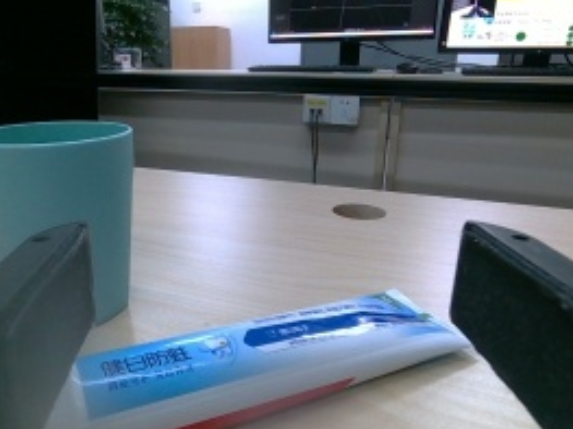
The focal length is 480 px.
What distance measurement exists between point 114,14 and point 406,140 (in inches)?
58.85

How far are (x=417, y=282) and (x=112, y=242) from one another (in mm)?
193

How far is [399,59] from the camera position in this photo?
5.943 ft

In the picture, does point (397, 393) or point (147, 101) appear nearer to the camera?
point (397, 393)

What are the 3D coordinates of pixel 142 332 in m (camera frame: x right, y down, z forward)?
(-0.076, 0.062, 0.241)

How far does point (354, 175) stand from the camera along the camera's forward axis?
1.542m

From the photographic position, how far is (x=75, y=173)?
8.12 inches

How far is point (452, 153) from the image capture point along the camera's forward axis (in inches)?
57.36

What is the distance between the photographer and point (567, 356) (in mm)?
72

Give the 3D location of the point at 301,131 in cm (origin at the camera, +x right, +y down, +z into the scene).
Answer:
(4.3, -26.5, 153.3)

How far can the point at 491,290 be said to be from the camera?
0.299ft

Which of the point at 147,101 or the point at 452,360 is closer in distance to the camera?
the point at 452,360

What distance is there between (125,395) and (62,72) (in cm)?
155.3

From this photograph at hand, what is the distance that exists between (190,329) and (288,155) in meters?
1.349

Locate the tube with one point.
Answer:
(262,366)

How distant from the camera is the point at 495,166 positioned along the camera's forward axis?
1439mm

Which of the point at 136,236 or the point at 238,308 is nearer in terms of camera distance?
the point at 238,308

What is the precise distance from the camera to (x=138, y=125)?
168.2 centimetres
